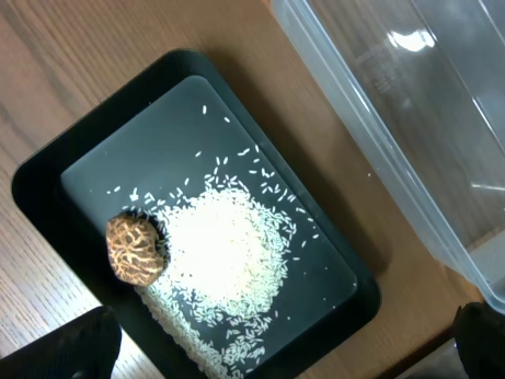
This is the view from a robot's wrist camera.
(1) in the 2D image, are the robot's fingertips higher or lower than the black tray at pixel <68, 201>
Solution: Lower
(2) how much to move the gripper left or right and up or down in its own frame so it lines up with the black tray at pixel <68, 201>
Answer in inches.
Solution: 7.7 in left, 2.7 in down
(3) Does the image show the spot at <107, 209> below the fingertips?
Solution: No
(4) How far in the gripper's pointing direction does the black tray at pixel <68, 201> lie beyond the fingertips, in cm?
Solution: Approx. 20.9 cm
